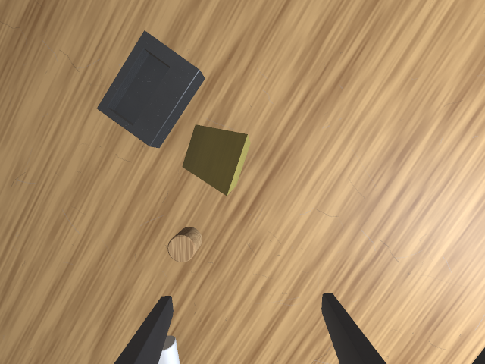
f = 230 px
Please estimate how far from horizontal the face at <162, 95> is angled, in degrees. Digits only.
0
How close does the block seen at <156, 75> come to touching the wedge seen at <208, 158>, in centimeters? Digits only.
1.6
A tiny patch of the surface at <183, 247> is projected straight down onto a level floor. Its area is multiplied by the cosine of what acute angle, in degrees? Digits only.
0
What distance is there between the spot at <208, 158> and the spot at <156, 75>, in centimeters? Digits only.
9.4
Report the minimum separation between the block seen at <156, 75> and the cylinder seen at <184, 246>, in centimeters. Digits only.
8.1
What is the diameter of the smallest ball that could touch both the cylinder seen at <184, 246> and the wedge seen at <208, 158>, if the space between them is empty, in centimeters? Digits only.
5.2
